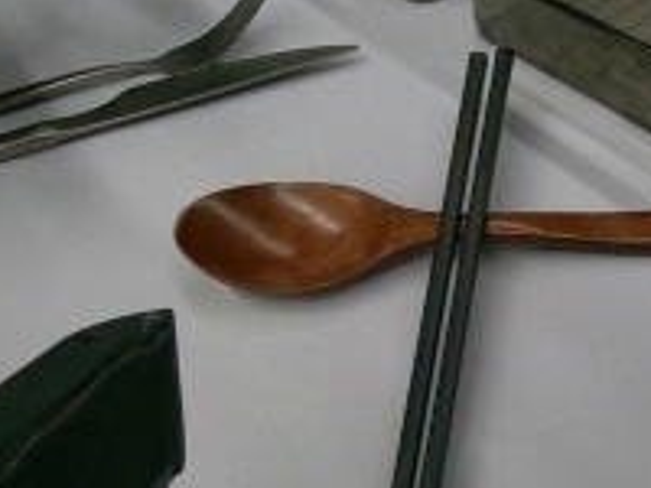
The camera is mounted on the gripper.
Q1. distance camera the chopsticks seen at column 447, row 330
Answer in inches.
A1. 7.4

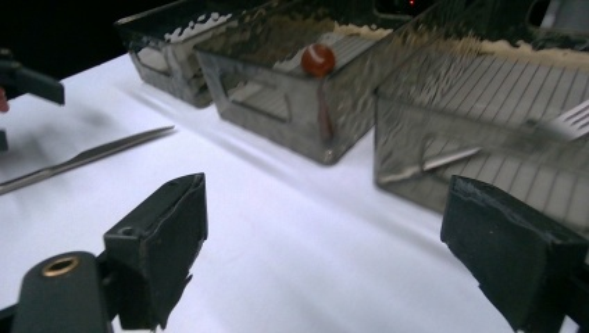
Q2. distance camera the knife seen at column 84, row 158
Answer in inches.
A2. 11.7

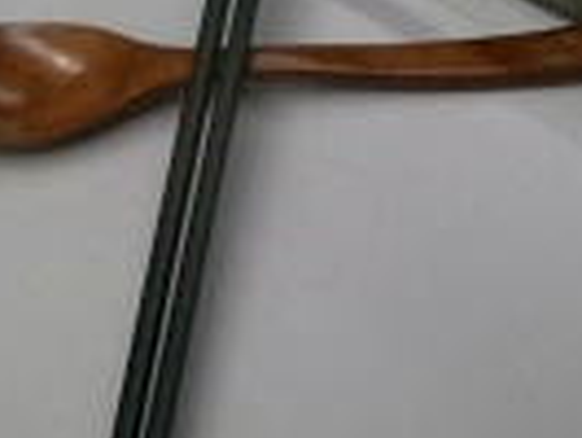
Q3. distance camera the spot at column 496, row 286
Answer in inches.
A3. 7.6

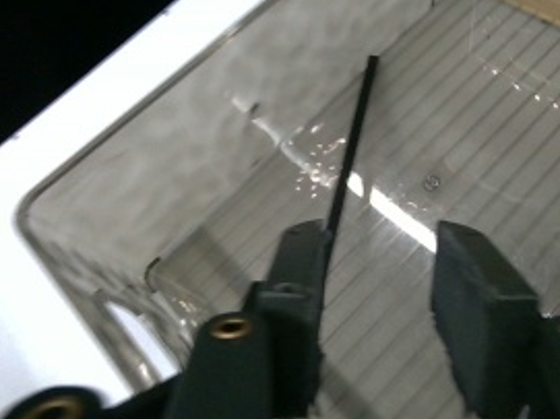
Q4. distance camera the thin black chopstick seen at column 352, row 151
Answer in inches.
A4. 8.8

